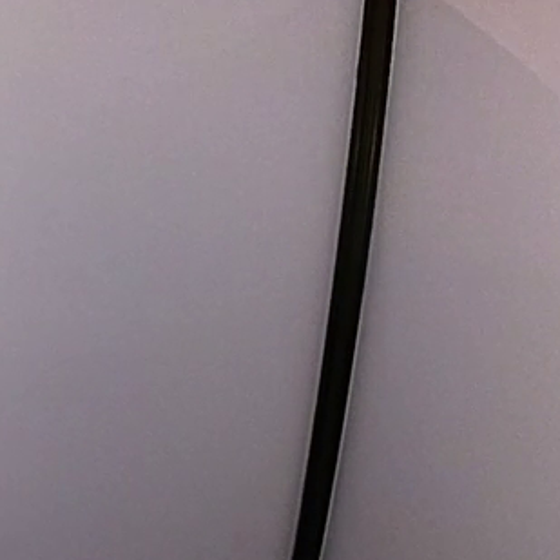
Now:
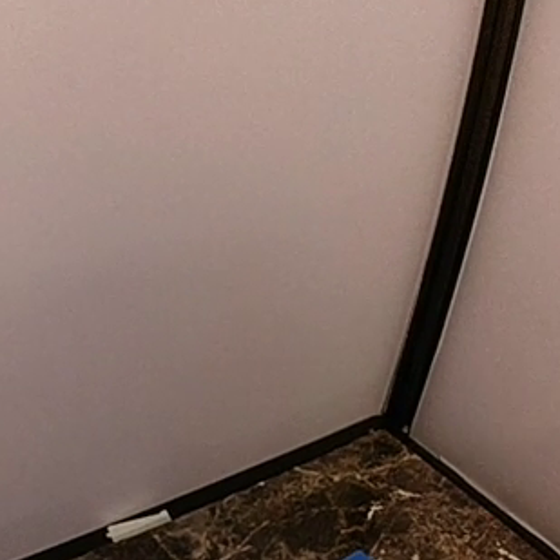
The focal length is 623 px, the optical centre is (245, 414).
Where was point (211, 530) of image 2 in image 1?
out of view
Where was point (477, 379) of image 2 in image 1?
out of view
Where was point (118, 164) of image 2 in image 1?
[53, 456]
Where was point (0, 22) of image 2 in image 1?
out of view
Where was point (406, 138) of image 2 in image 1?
[274, 398]
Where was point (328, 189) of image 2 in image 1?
[212, 448]
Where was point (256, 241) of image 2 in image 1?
[158, 494]
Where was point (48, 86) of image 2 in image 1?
[1, 410]
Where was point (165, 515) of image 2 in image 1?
out of view
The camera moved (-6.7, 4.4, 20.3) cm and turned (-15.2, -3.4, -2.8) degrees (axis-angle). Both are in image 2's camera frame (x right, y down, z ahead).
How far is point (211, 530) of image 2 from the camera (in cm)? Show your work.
Same point in image 1: out of view, so can't triangulate
Depth by eye: about 57.1 cm
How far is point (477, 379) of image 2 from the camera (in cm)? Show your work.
Same point in image 1: out of view, so can't triangulate
Depth by eye: about 70.4 cm
